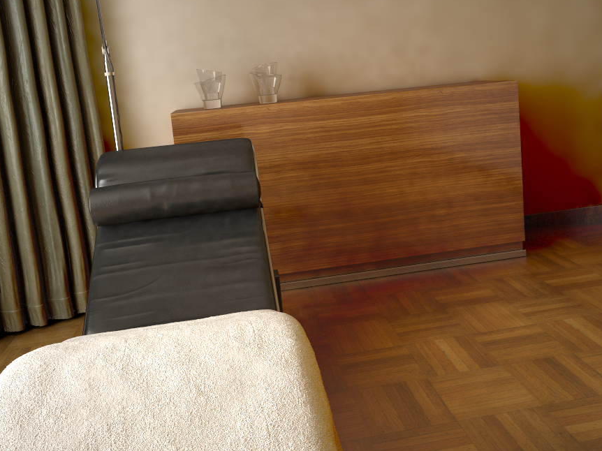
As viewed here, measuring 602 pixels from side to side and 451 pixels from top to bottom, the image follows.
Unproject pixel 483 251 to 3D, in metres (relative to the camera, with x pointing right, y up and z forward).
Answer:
(0.93, -0.13, 3.14)

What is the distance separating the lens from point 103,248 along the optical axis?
208 centimetres

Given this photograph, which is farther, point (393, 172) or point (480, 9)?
point (480, 9)

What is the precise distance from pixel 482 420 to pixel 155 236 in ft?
3.86

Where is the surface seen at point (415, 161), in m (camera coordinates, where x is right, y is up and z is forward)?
(0.56, 0.31, 2.96)

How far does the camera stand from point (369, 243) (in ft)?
9.91

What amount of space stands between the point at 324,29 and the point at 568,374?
2.05 metres

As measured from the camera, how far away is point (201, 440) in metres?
1.06

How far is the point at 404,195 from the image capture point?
299 cm

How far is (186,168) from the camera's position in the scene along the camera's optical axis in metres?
2.23

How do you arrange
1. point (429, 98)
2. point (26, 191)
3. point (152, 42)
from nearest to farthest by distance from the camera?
point (26, 191) < point (429, 98) < point (152, 42)

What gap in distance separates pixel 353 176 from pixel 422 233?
457 mm

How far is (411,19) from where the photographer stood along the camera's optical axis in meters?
3.23

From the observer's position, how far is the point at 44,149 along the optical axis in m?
2.74

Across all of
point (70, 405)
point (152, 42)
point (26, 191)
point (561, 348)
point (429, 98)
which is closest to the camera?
point (70, 405)

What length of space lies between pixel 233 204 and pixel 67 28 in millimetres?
1385

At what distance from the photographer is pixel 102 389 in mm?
1159

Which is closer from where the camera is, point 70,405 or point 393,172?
point 70,405

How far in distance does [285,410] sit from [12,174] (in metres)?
2.06

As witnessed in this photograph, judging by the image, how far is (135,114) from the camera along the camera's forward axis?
3.16m

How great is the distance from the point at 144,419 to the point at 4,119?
198 cm

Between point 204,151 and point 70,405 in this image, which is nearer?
point 70,405

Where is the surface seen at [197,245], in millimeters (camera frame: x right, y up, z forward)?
(-343, -64, 2086)
